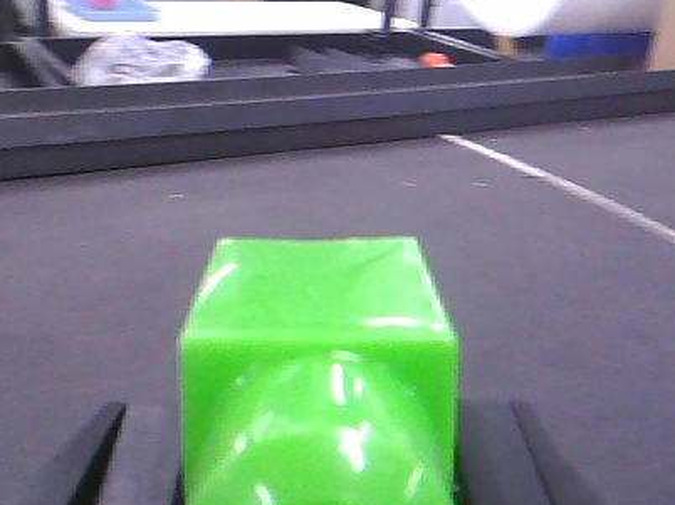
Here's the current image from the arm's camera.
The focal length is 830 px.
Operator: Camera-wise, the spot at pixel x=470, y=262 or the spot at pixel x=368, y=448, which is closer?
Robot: spot at pixel x=368, y=448
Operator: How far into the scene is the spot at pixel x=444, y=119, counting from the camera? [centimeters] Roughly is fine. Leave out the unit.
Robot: 133
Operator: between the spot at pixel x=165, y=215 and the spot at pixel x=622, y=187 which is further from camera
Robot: spot at pixel x=622, y=187
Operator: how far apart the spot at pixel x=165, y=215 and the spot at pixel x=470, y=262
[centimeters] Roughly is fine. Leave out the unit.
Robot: 36
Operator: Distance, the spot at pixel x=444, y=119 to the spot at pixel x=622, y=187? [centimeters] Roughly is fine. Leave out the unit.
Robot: 30
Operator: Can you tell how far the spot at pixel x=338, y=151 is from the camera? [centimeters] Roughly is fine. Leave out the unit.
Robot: 122
